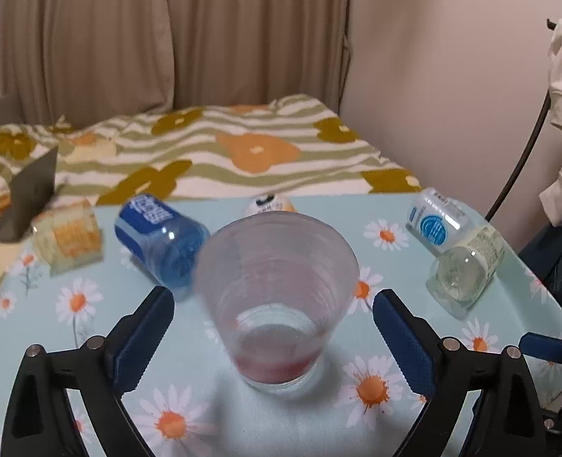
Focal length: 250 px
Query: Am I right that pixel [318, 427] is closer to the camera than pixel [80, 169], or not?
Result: yes
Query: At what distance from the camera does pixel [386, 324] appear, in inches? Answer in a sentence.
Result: Along the camera's viewing axis, pixel [386, 324] is 4 in out.
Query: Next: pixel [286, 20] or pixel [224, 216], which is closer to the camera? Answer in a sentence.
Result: When pixel [286, 20] and pixel [224, 216] are compared by distance to the camera, the closer is pixel [224, 216].
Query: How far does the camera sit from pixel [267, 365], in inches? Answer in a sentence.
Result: The camera's distance to pixel [267, 365] comes out to 4 in.
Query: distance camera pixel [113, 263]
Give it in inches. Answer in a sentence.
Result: The range from the camera to pixel [113, 263] is 9 in.
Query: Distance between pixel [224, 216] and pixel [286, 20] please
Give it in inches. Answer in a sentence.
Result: The straight-line distance between pixel [224, 216] and pixel [286, 20] is 55 in.
